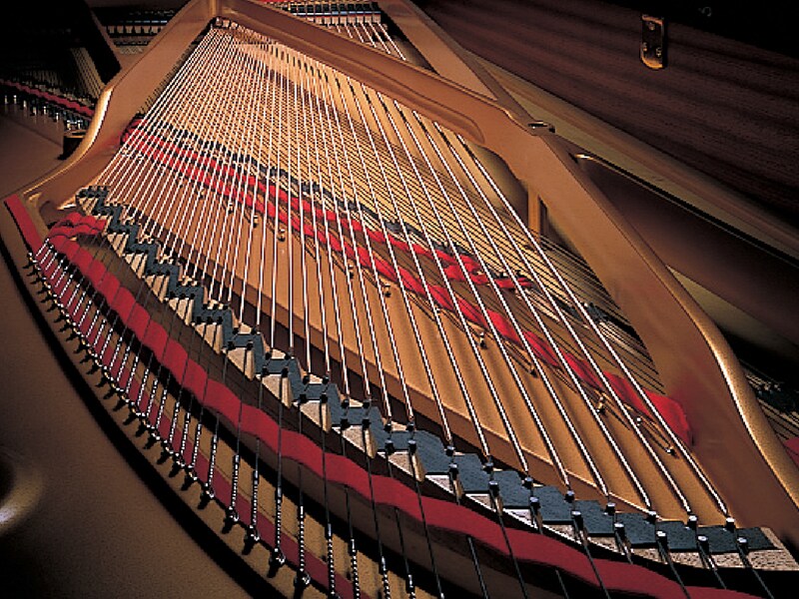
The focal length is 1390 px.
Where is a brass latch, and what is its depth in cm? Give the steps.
Location: (653, 41)
Edges: (651, 17), (655, 68)
Size in pixels = sqrt((655 - 651)^2 + (68 - 17)^2) = 51 px
Real size: about 5.0 cm
Distance from the camera = focal length * real size / size in pixels = 1390 * 5.0 / 51 = 136.3 cm
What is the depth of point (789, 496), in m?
0.889
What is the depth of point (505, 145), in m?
1.302
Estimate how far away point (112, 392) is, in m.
1.114
